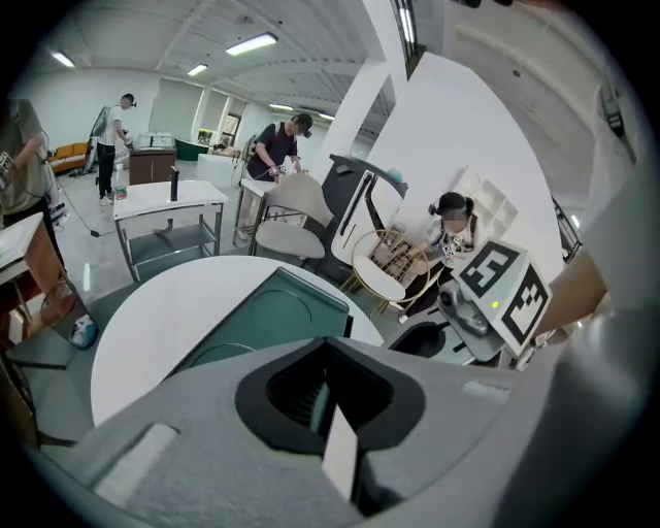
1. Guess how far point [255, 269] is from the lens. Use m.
It's about 0.342 m away.
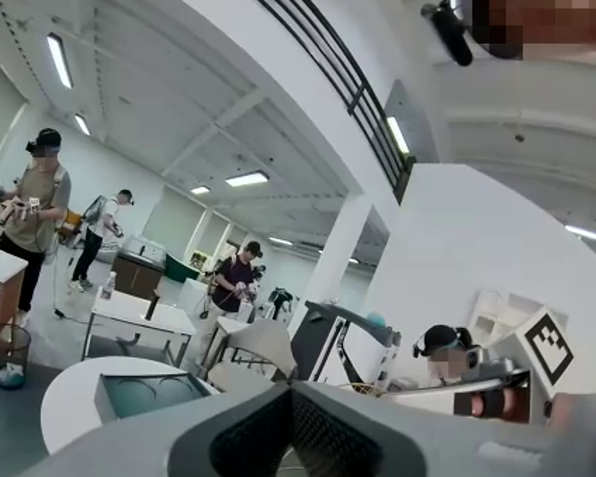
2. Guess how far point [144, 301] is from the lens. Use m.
It's about 1.352 m away.
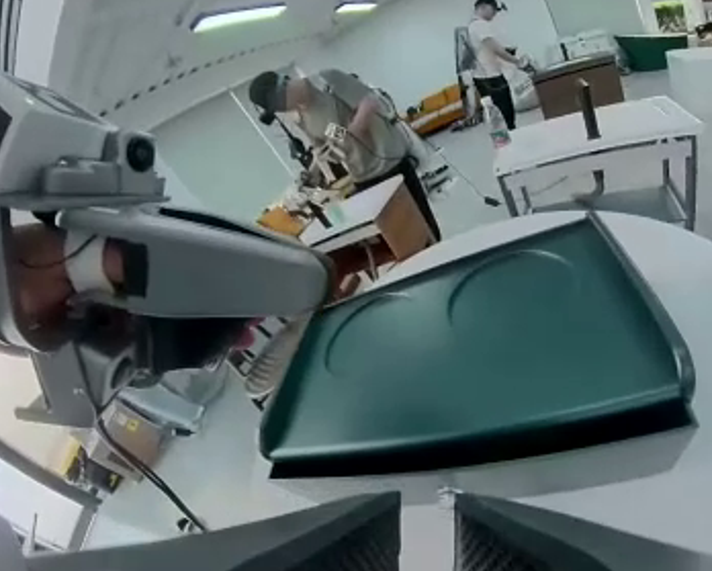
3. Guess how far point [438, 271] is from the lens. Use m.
It's about 0.228 m away.
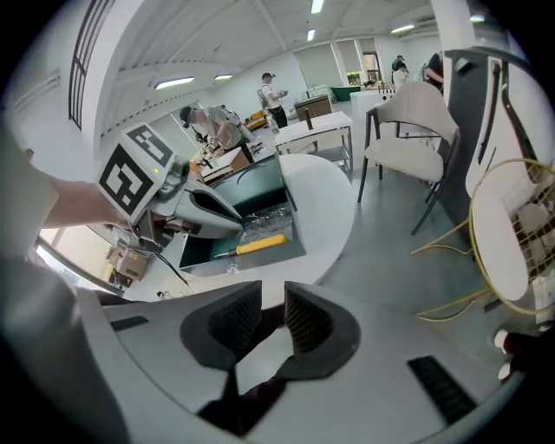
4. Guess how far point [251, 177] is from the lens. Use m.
It's about 0.291 m away.
